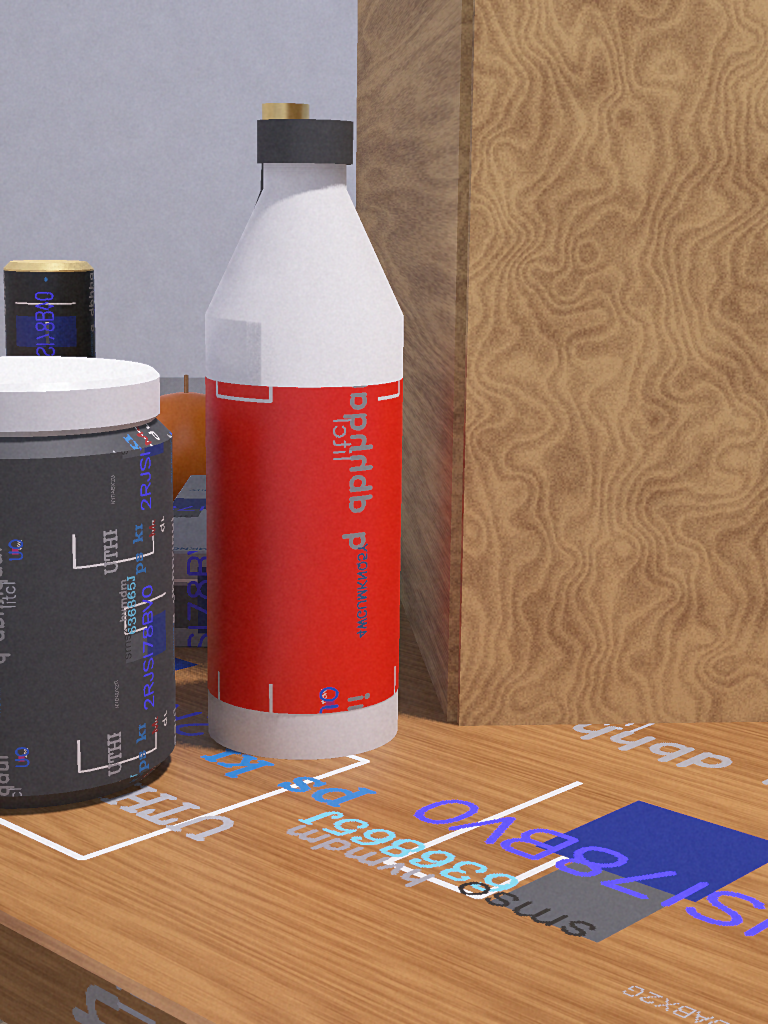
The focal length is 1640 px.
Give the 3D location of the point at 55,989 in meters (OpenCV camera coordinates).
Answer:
(-0.078, 0.114, 0.391)

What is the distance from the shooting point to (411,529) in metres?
0.68

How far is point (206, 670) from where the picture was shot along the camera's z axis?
0.61 m

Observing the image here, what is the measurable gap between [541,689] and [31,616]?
0.18 meters

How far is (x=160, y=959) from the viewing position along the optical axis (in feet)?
1.25

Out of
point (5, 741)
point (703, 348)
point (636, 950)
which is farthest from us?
point (703, 348)

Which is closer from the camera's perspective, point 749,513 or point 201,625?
point 749,513

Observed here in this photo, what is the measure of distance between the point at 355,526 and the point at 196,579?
146 millimetres

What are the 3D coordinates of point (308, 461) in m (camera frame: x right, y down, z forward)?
(-0.023, -0.015, 0.500)

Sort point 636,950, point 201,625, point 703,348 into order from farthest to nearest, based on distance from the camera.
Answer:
point 201,625 > point 703,348 > point 636,950

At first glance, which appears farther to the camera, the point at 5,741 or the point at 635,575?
the point at 635,575

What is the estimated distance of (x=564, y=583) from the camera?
547 mm

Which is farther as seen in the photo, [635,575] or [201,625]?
[201,625]

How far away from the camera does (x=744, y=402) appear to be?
1.772ft

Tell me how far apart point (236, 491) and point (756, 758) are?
7.32 inches

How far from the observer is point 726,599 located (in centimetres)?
55.2

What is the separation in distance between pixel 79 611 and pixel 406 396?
10.38 inches

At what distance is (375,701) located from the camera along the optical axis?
1.726ft

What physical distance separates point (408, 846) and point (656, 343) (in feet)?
0.61

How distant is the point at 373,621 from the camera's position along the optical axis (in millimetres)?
520

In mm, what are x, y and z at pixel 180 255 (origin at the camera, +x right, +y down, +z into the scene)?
(-544, -686, 4394)

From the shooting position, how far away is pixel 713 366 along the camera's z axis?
53.7 cm

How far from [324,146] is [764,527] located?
192mm
